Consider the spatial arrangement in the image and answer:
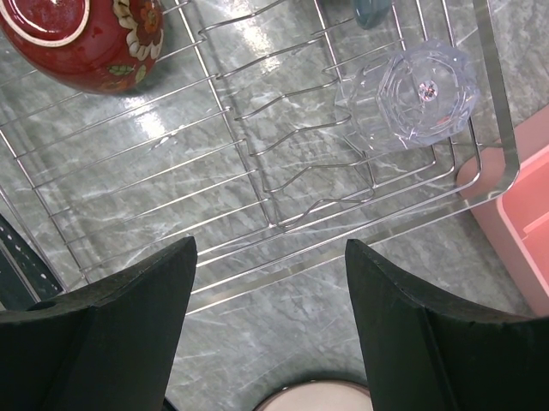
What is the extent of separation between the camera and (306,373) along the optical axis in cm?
40.8

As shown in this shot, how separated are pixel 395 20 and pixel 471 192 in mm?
179

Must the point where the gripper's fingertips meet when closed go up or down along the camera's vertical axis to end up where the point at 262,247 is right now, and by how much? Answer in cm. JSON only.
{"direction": "down", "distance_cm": 2.8}

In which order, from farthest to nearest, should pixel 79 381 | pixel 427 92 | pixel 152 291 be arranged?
pixel 427 92 → pixel 152 291 → pixel 79 381

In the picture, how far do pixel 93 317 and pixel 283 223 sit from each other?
0.958 ft

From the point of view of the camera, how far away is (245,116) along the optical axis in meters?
0.33

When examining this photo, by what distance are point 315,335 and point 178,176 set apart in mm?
238

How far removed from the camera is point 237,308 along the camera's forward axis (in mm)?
382

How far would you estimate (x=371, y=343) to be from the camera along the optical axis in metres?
0.10

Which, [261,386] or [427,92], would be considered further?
[261,386]

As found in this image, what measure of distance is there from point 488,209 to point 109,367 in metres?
0.32

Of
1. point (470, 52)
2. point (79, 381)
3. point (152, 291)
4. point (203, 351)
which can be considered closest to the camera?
point (79, 381)

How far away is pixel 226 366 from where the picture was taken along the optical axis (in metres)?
0.40

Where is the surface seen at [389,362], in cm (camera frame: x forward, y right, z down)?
(8.8, 2.8, 4.2)

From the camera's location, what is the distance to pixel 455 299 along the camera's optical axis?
0.08 m

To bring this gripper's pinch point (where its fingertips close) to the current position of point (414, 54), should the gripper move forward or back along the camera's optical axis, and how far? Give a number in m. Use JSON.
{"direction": "forward", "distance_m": 0.066}

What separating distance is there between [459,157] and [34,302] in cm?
48.2

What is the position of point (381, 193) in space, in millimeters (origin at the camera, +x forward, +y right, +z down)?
(355, 105, -11)

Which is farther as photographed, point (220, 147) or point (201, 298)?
point (201, 298)

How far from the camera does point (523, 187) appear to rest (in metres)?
0.36

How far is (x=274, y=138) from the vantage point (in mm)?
335

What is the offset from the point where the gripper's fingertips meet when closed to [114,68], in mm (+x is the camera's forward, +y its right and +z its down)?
(99, -118, -119)

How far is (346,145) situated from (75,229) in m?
0.29

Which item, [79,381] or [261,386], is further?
[261,386]

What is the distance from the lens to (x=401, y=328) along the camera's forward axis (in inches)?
3.10

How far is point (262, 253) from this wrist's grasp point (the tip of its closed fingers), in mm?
220

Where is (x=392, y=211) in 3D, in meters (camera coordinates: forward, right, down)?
(0.361, 0.119, 0.009)
